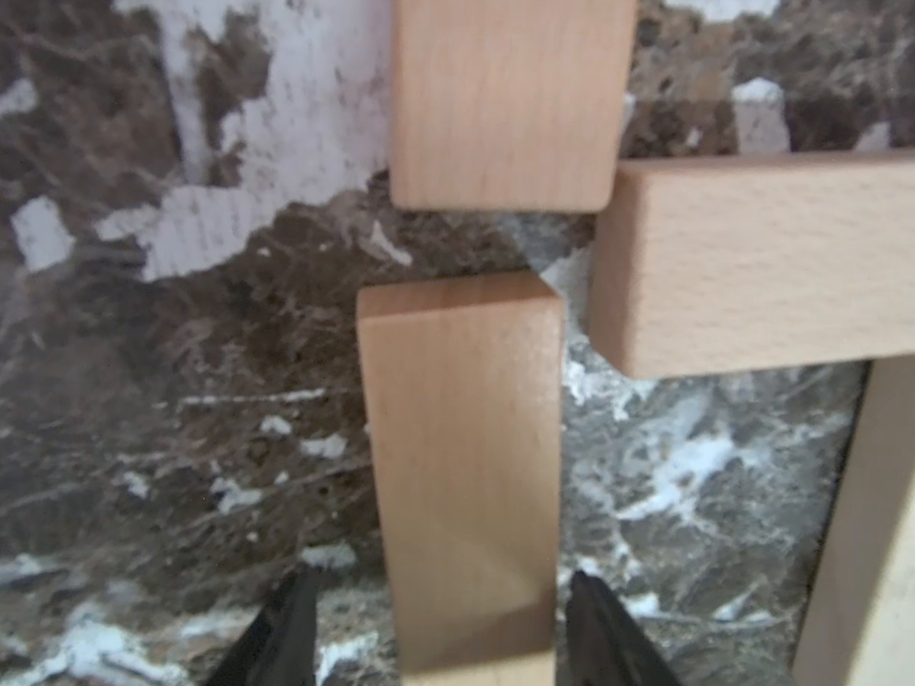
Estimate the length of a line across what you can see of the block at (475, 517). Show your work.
Actual span ≈ 2.8 cm
Edge pixels: (381, 527), (559, 509)
Span in the image = √((559 − 381)² + (527 − 509)²) = 179 px
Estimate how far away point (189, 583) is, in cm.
9.7
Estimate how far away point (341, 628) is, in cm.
10.5
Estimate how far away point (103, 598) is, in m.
0.10
